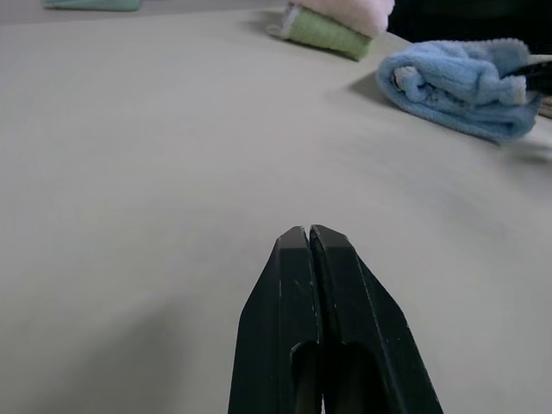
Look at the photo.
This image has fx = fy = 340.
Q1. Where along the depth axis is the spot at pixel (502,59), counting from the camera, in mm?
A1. The camera is 329 millimetres from the spot at pixel (502,59).

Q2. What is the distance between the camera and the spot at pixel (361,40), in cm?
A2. Close to 44.4 centimetres.

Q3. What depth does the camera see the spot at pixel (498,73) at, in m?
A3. Maybe 0.314 metres.

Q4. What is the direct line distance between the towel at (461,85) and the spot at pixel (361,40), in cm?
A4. It's about 17.8 centimetres.

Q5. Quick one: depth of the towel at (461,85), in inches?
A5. The depth is 12.4 inches.

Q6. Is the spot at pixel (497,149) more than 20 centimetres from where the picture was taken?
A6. yep

